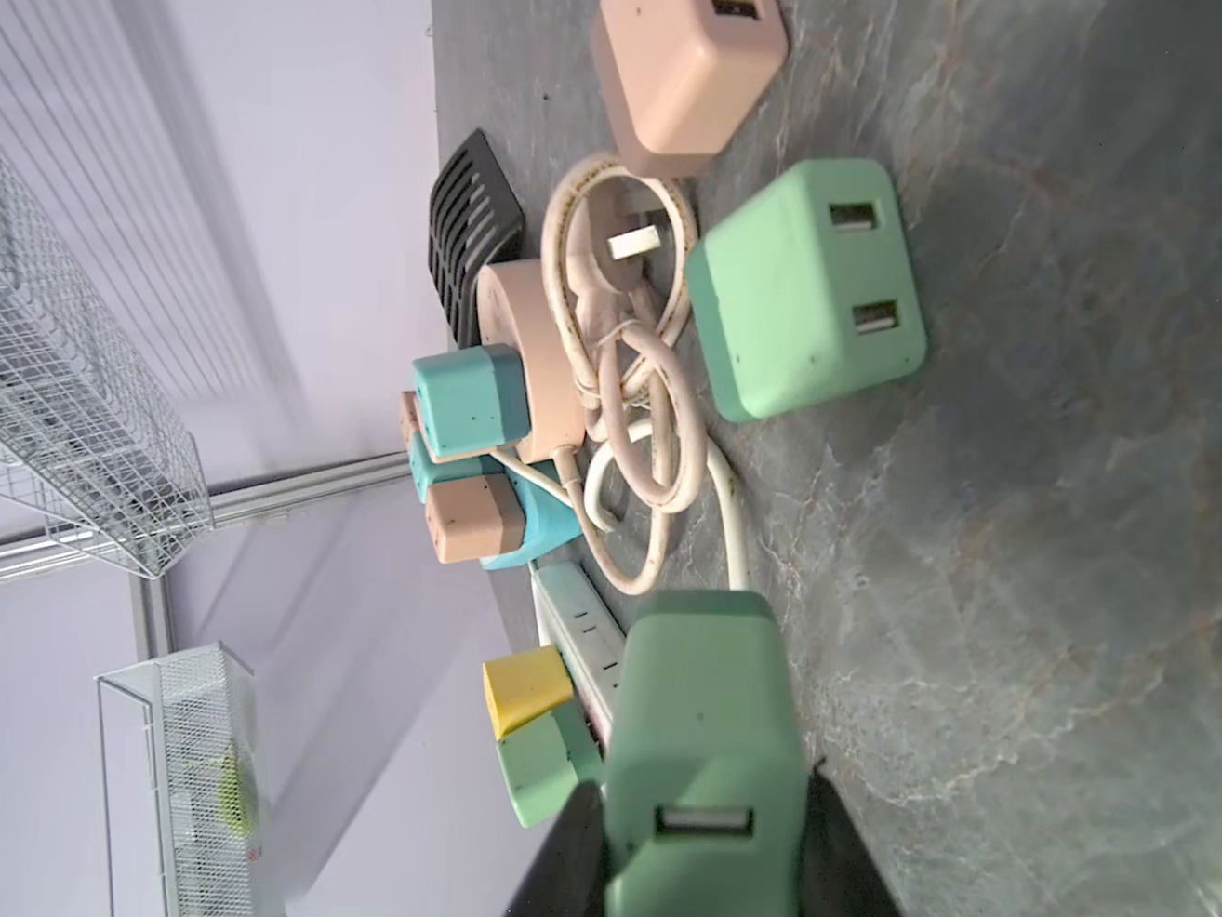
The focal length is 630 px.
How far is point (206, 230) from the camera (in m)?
0.509
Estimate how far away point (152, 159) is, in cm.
44.9
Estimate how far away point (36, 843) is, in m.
0.648
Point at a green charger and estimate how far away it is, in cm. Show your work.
Location: (698, 754)
Opposite edges: (603, 793), (804, 809)
Size in pixels = √((804 − 603)² + (809 − 793)²) = 202 px
Physical size ≈ 2.4 cm
Depth = focal length × physical size / size in pixels = 630 × 2.4 / 202 = 7.5 cm
